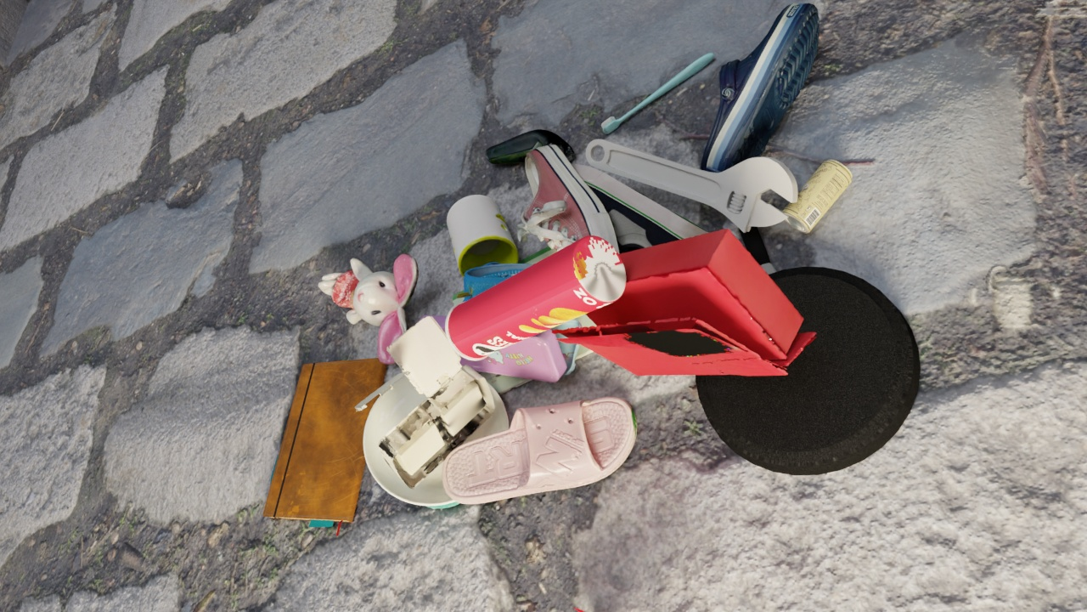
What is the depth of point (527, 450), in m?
0.86
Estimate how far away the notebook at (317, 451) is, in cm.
112.2
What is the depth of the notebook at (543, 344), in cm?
102.8
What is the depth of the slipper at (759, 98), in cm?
94.9
